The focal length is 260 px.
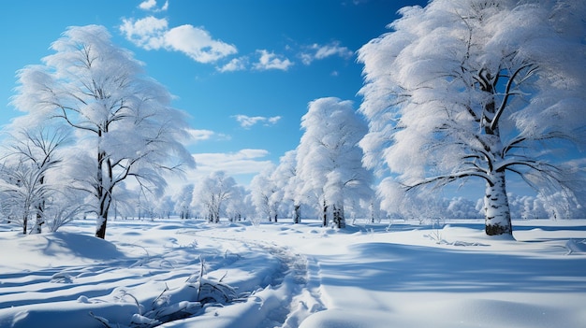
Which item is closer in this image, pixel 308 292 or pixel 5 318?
pixel 5 318

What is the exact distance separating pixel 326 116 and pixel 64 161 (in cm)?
1438

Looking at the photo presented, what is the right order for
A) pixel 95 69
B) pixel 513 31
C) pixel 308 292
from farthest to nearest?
pixel 95 69, pixel 513 31, pixel 308 292

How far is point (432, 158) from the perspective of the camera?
7824 mm

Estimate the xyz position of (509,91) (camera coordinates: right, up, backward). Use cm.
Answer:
(620, 209, -750)

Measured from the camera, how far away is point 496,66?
23.9 ft

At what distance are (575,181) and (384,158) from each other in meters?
4.73

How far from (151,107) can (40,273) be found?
693cm

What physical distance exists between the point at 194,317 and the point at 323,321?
1368 mm

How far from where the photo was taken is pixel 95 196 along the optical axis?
9.94 m

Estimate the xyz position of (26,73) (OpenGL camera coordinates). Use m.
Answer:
(-9.44, 3.22, -9.28)

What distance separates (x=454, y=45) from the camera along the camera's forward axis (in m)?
7.25

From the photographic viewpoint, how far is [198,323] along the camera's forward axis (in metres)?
2.53

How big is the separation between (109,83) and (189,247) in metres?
6.98

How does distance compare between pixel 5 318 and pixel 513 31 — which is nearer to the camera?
pixel 5 318

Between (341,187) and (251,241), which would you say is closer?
(251,241)

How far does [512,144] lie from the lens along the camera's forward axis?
7.46m

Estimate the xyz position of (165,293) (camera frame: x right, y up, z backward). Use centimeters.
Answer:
(-164, -167, -335)

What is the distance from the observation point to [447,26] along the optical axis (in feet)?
25.8

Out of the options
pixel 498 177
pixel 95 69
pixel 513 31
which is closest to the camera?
pixel 513 31

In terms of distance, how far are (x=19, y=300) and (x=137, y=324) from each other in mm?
1515

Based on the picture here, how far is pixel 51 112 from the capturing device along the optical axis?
982 centimetres

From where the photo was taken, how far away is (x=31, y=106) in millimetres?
9492
